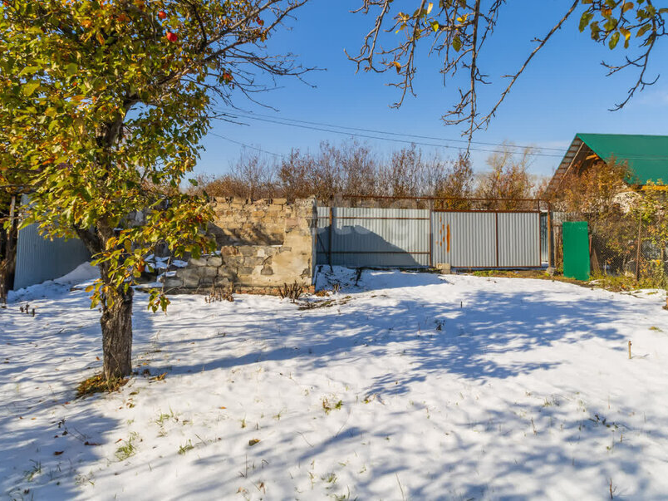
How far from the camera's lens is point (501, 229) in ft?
41.7

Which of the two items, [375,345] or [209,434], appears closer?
[209,434]

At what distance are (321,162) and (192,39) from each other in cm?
1667

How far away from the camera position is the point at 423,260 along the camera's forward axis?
12636 millimetres

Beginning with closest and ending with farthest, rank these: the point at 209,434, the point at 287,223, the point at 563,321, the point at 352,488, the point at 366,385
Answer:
the point at 352,488 → the point at 209,434 → the point at 366,385 → the point at 563,321 → the point at 287,223

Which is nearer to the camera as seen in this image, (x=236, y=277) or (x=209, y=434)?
(x=209, y=434)

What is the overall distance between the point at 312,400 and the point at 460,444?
57.2 inches

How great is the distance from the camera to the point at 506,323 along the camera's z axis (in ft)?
20.8

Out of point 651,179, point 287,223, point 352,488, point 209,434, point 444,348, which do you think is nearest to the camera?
point 352,488

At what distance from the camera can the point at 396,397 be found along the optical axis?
376 centimetres

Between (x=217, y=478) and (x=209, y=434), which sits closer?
(x=217, y=478)

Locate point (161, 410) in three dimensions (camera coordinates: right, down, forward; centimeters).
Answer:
(-153, 144, 363)

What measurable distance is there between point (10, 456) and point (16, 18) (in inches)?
138

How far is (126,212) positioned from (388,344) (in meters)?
3.61

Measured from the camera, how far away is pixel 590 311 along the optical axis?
23.0ft

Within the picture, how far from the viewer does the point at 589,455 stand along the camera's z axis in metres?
2.69

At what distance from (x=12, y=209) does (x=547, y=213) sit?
13855 mm

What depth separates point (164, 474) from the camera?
2724mm

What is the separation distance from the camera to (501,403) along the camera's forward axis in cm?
356

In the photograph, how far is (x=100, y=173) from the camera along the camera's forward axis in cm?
302

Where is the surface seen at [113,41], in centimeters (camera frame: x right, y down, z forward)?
(-202, -194, 378)

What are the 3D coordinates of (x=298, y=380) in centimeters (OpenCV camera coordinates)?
(-37, 141, 423)

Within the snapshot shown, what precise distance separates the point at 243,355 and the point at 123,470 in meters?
2.26
